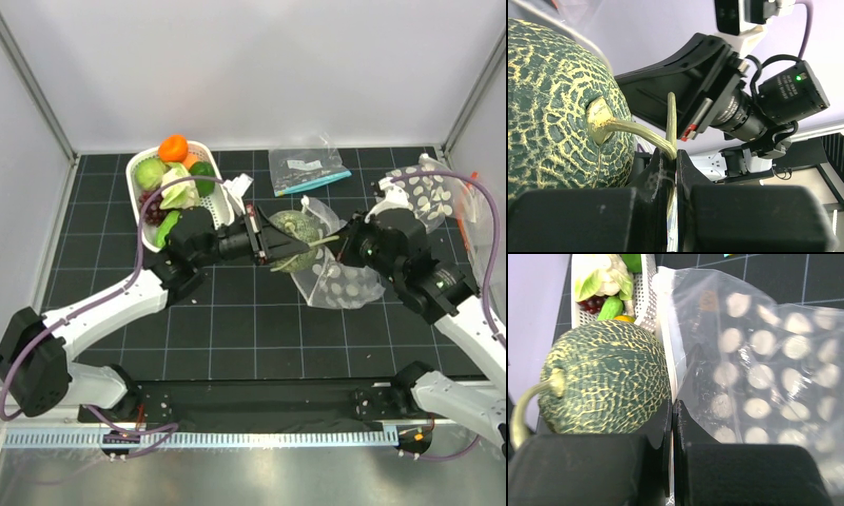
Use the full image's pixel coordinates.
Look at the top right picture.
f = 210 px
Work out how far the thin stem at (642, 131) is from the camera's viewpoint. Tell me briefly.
Roughly 10 cm from the viewpoint.
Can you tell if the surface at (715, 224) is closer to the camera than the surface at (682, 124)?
Yes.
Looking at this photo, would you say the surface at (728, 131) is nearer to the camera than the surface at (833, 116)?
Yes.
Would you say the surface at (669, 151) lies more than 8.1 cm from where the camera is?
Yes.
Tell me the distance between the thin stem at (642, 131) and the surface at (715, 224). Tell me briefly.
Somewhere around 7 cm.
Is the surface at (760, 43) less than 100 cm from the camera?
Yes.
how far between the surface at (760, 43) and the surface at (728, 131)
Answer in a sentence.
They're about 45 cm apart.
